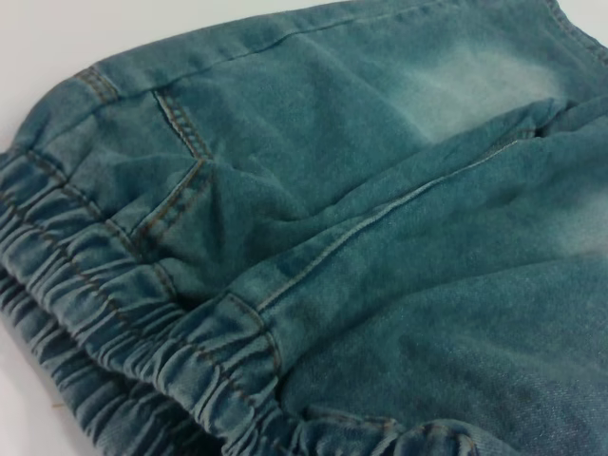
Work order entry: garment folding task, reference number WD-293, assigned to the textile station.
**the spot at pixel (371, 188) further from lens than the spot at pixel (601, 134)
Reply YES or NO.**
NO.

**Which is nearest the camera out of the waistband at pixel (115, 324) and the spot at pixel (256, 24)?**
waistband at pixel (115, 324)

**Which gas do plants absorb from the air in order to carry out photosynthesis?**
Plants absorb carbon dioxide from the air to carry out photosynthesis.

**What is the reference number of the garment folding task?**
The reference number of the garment folding task is WD-293.

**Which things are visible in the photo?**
A pair of blue denim trousers is visible on a pale surface.

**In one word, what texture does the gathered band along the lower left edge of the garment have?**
Ruched

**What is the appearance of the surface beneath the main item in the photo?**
The surface is plain and white or pale grey.

